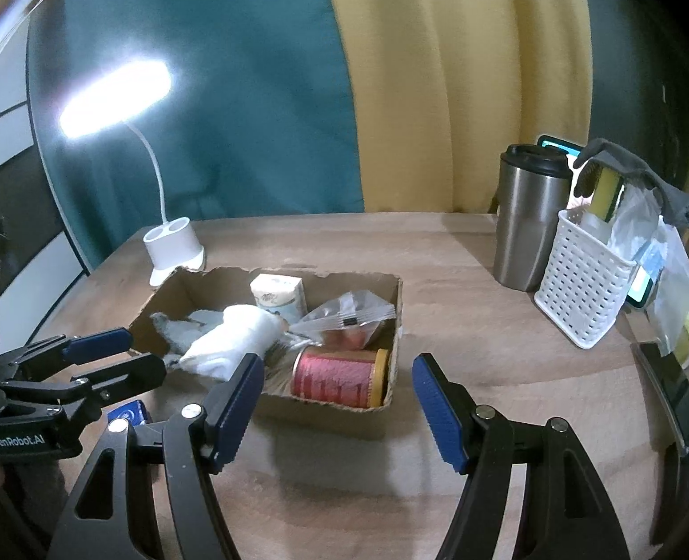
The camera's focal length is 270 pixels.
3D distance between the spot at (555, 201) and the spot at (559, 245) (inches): 1.8
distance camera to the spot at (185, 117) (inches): 15.4
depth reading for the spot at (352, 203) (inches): 19.7
